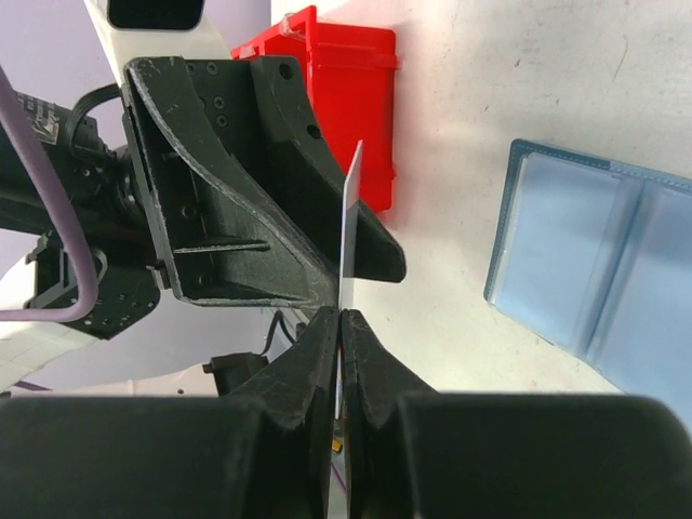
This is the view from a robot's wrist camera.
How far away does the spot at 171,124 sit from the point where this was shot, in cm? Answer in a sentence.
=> The spot at 171,124 is at a depth of 17.2 centimeters.
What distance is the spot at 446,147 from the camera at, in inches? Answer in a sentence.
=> The z-distance from the camera to the spot at 446,147 is 13.3 inches.
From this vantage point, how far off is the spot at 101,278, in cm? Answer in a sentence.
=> In camera coordinates, the spot at 101,278 has a depth of 28.0 centimeters.
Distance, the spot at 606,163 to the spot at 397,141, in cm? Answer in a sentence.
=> Going straight from the spot at 606,163 to the spot at 397,141 covers 19.6 centimeters.
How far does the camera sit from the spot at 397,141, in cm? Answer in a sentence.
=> The spot at 397,141 appears at a camera distance of 39.4 centimeters.
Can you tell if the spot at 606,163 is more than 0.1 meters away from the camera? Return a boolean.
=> true
